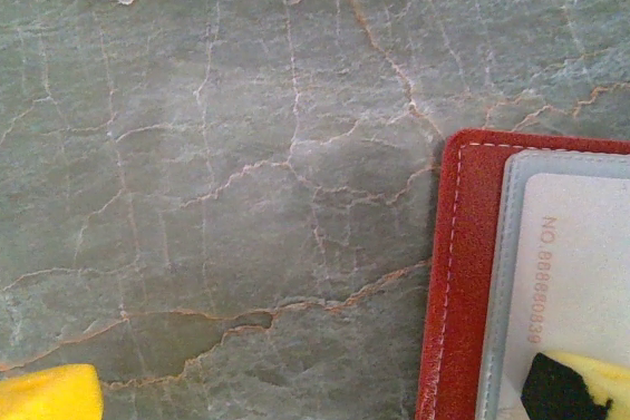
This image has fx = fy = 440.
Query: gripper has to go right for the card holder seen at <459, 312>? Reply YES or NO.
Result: YES
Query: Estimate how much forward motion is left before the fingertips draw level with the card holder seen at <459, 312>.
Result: Approx. 0.4 inches.
